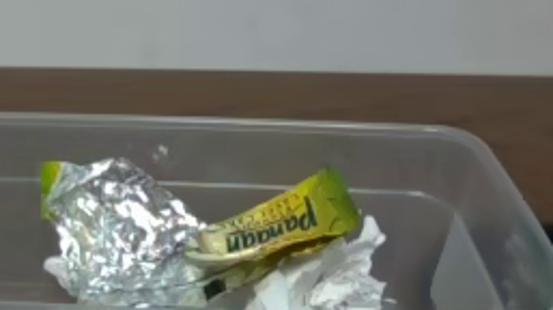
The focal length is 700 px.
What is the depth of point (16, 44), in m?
0.600
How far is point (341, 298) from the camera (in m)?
0.296
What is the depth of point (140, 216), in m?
0.317
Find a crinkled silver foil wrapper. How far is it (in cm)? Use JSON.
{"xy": [128, 227], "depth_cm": 31.6}
